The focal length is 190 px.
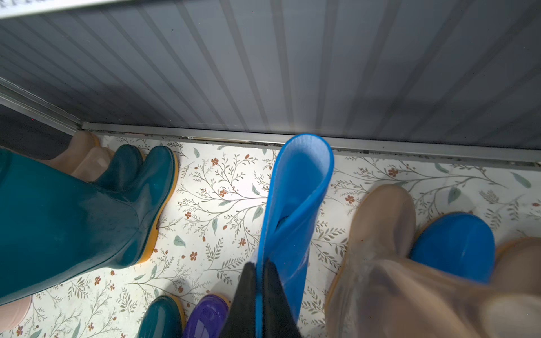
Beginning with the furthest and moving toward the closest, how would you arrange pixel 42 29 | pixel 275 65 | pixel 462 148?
pixel 462 148 > pixel 42 29 > pixel 275 65

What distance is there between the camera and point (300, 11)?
0.20 metres

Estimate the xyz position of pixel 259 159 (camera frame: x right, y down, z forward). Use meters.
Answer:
(-0.006, -0.014, 0.424)

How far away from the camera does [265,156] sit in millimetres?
423

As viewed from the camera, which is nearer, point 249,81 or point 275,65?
point 275,65

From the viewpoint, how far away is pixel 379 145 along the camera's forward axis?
0.38 meters

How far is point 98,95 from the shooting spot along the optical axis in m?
0.45

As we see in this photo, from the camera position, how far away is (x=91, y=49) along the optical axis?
0.31 meters

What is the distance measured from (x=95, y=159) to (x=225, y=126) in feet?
1.09

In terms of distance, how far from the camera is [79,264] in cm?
27.2

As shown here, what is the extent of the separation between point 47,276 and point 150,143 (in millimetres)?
331

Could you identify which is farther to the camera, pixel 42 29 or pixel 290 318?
pixel 42 29

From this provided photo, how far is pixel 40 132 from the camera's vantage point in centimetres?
56.2

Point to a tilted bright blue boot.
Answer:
(295, 205)

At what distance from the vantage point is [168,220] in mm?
428

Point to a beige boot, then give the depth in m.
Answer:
[380,228], 0.284 m

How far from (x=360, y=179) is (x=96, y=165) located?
60.6 centimetres

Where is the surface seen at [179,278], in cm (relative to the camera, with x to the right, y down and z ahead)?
(-16.7, 21.1, 38.1)

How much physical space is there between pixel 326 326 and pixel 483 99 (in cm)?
37.8
